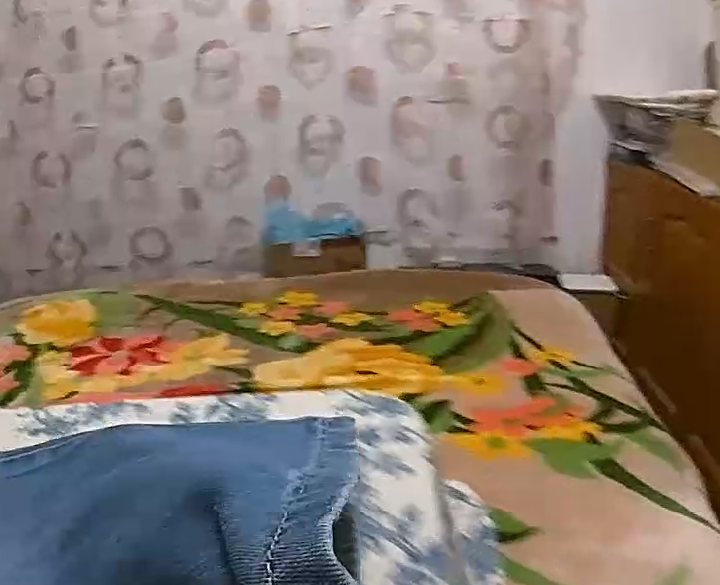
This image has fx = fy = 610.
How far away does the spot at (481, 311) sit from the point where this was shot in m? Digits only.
1.26
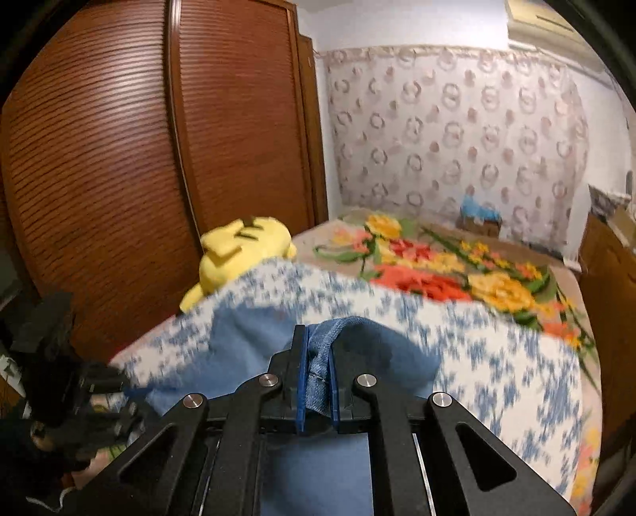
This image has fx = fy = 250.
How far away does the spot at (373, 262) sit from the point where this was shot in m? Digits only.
1.03
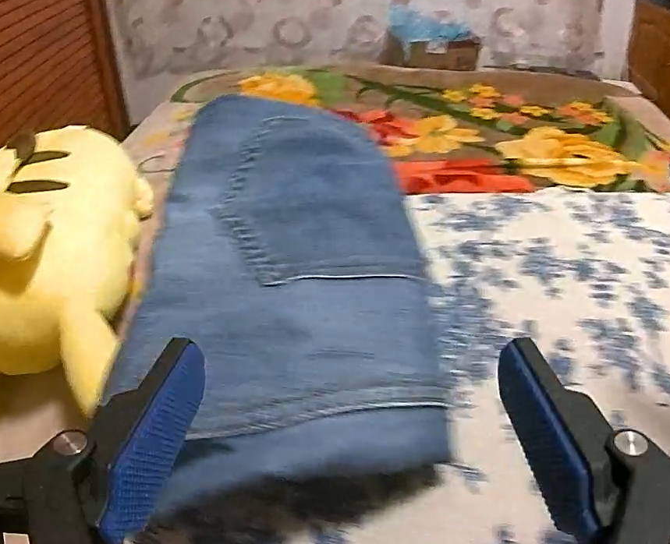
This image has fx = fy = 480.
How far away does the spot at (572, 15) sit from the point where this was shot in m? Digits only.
1.67
